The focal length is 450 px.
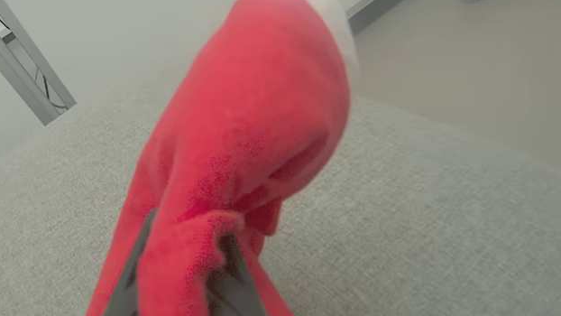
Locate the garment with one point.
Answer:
(251,116)

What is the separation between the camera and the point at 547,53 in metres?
0.804

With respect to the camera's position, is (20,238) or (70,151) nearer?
(20,238)

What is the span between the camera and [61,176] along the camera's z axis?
332mm

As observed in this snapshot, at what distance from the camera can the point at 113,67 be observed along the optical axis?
2.450ft

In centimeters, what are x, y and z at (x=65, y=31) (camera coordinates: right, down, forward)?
(-34.5, -20.8, 67.7)

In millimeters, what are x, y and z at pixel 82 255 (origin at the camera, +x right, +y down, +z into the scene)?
(-120, 60, 253)

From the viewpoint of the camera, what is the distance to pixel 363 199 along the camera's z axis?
0.789 ft

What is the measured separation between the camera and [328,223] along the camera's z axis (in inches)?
9.16

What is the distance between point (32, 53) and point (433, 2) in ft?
2.702

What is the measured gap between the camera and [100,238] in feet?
0.854

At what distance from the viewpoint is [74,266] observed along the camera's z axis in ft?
0.811

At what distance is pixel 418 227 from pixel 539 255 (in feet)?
0.153

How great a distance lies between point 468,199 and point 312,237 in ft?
0.242

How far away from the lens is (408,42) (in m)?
0.963

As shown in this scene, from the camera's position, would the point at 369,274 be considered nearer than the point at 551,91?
Yes

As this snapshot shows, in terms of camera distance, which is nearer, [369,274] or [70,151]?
[369,274]

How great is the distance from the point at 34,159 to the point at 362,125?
28.7 cm
